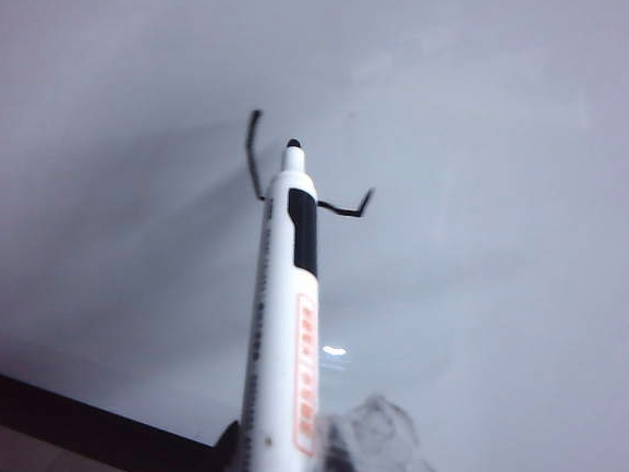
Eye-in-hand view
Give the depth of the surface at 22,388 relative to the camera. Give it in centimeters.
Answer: 43.4 centimeters
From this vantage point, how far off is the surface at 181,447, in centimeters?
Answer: 40.0 centimeters
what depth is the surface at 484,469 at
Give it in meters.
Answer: 0.285 meters
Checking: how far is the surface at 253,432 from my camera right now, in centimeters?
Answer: 9.1 centimeters
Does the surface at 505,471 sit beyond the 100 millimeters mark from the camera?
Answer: Yes
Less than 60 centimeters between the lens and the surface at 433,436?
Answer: Yes
